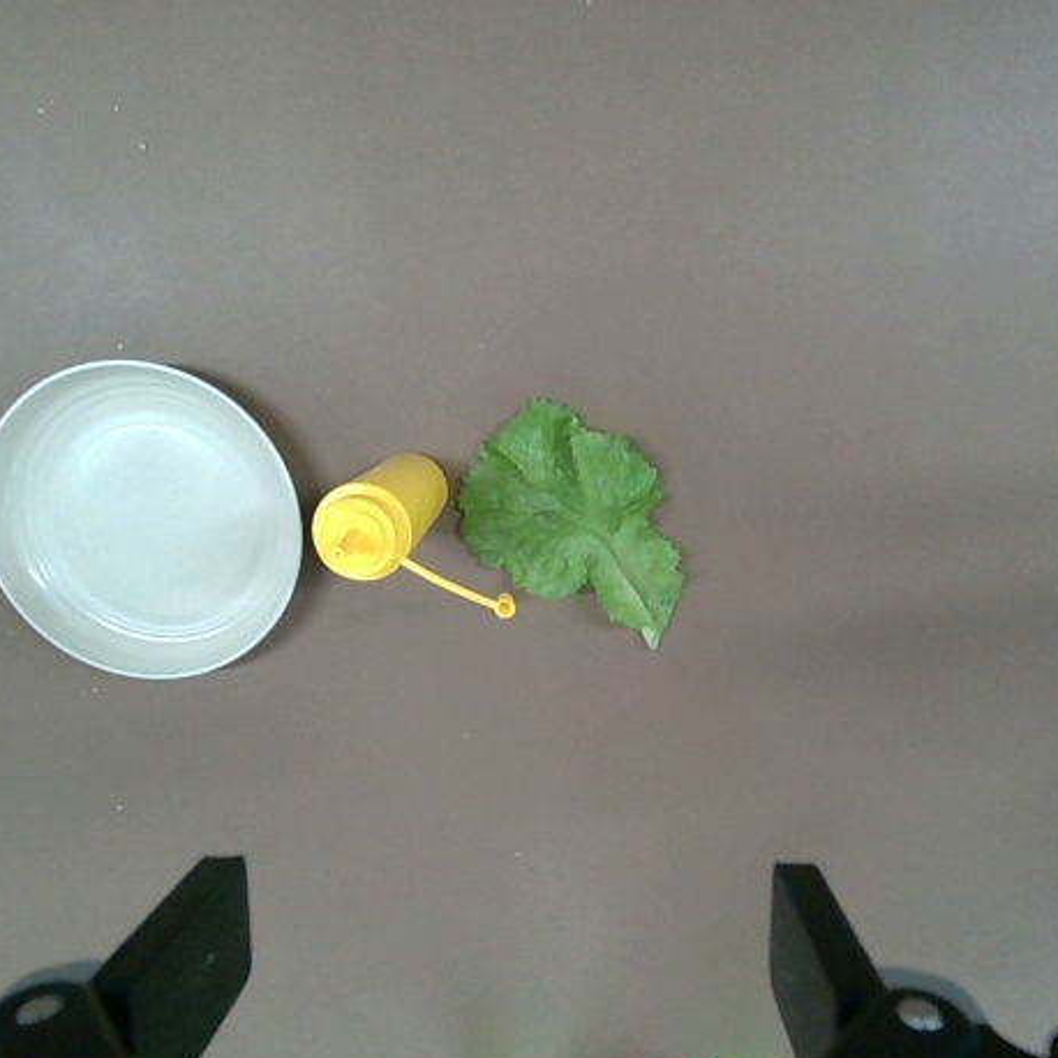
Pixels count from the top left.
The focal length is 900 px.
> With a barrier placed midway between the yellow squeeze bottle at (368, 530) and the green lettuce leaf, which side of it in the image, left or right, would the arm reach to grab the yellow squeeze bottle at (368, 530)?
Left.
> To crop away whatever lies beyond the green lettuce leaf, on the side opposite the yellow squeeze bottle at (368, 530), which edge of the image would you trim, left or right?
Right.
